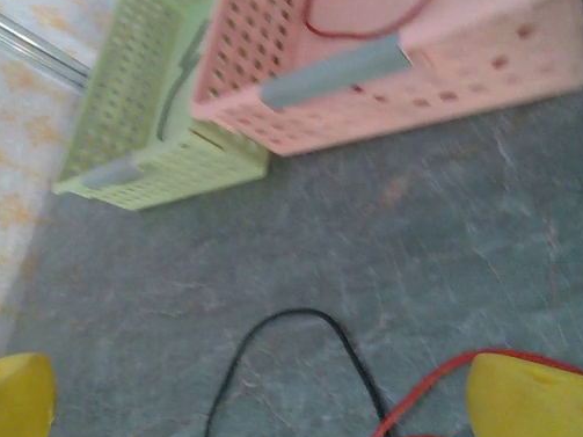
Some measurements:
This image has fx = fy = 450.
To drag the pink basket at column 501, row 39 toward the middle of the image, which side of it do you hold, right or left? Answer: Left
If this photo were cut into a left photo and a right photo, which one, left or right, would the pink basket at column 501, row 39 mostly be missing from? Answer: Left
